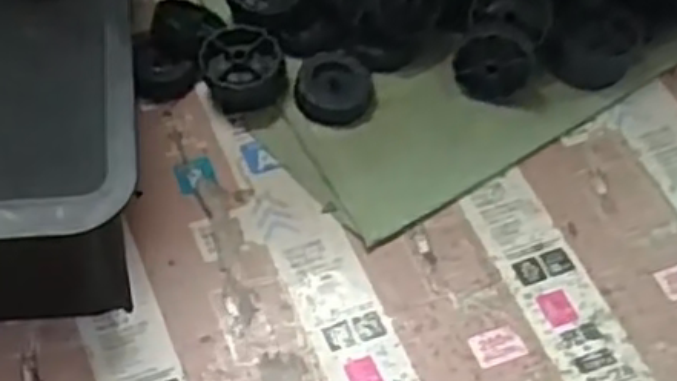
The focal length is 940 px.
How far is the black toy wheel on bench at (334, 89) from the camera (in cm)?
47.9
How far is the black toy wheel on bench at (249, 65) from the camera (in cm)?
47.6
